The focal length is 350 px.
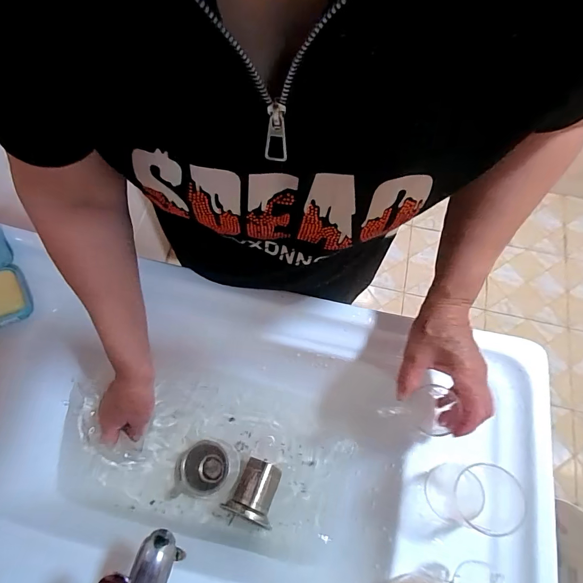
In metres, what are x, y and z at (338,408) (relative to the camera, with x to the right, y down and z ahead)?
(0.065, 0.171, 0.504)

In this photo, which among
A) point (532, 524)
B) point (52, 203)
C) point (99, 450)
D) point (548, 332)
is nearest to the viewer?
point (52, 203)

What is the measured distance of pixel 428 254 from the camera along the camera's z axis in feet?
4.914

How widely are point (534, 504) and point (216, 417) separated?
0.399m

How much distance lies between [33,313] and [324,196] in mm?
424

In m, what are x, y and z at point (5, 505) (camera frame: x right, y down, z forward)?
(-0.341, 0.253, 0.362)

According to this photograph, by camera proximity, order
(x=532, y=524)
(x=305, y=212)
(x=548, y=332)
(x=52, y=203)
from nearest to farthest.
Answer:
1. (x=305, y=212)
2. (x=52, y=203)
3. (x=532, y=524)
4. (x=548, y=332)

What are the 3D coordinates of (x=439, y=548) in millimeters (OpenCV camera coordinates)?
(171, 301, 398)

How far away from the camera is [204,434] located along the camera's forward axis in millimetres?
500

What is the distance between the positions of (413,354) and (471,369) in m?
0.055

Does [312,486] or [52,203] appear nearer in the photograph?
[52,203]

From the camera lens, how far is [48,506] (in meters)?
0.394

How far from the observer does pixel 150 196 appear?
10.83 inches

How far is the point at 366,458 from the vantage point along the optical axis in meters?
0.464

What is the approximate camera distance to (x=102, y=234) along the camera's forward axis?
365 millimetres

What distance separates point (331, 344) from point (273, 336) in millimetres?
77

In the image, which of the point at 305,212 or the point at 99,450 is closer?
the point at 305,212

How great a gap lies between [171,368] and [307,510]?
0.273 metres

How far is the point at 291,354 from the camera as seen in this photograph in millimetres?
477

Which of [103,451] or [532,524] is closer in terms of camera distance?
[532,524]

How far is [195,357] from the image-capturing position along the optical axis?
477mm

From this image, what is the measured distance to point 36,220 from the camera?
33.2 cm

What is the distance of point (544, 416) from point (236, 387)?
0.391 m
